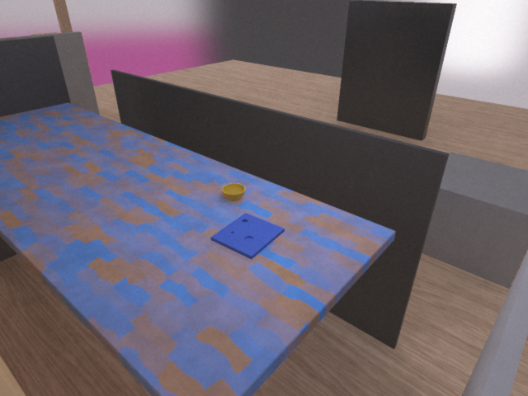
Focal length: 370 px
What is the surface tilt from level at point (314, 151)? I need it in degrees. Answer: 90
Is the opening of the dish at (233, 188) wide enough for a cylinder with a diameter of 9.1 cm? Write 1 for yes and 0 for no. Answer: 0
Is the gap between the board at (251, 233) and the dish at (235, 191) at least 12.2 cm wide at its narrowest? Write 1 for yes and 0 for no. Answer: 0
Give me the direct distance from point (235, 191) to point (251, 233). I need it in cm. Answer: 21.3
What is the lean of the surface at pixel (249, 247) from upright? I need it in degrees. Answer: 90
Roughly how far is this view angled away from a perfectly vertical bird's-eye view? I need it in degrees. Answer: 60
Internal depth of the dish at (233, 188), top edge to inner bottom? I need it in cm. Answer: 2.5
